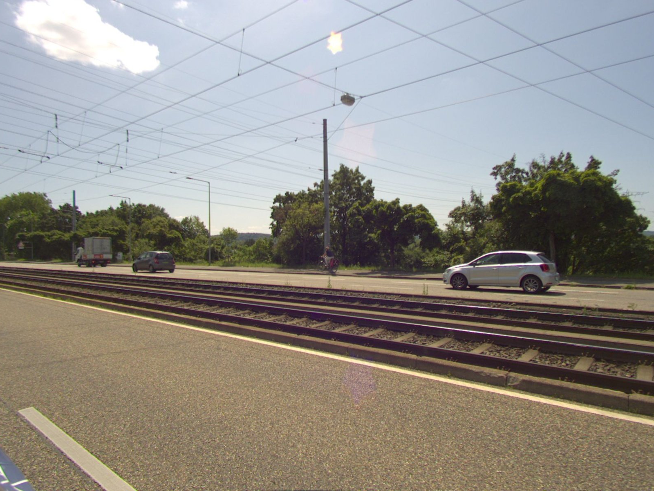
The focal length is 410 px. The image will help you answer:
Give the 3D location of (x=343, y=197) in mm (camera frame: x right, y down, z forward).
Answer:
(1308, -3897, 33932)

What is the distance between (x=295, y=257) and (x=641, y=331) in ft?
91.5

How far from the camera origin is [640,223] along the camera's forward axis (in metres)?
24.0

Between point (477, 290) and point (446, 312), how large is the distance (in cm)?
573

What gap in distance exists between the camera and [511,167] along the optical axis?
23.7m

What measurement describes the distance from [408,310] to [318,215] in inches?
924

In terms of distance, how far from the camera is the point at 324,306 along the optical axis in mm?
10057

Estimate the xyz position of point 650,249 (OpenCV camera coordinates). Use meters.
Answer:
(17.36, 0.22, 22.68)

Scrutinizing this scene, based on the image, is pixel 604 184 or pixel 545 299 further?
pixel 604 184

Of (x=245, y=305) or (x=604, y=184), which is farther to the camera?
(x=604, y=184)

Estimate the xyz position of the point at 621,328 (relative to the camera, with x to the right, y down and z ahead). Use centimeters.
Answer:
(557, 153, 799)

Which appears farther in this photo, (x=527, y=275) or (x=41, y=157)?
(x=41, y=157)

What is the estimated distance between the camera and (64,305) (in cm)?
1085

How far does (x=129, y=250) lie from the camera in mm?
52266

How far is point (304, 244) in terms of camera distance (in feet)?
110

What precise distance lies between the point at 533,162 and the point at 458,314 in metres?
22.6

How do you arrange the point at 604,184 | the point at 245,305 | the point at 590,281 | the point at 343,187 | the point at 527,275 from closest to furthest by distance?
1. the point at 245,305
2. the point at 590,281
3. the point at 527,275
4. the point at 604,184
5. the point at 343,187

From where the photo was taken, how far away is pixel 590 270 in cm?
1321

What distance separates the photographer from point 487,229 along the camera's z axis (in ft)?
88.0

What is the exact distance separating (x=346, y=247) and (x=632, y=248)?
21.4 meters

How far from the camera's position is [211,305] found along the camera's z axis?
11.5 metres

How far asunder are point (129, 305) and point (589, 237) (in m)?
25.8

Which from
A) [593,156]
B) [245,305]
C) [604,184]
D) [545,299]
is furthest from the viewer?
[593,156]
